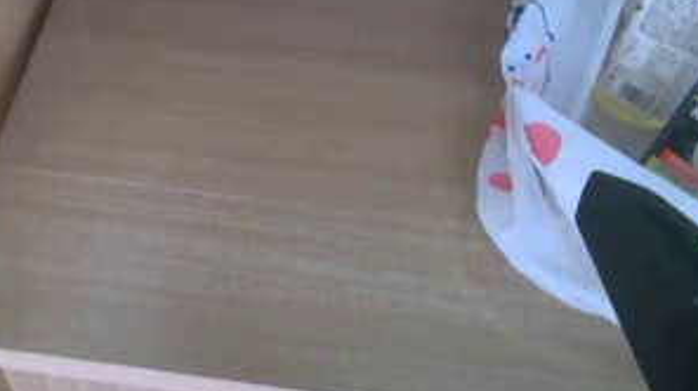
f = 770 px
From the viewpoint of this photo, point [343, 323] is 0.471 m away.
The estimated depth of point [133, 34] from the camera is 0.591 m.
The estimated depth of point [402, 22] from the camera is 0.647 m.
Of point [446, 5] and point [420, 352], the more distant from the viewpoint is point [446, 5].
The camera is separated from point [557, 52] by 0.547 m.
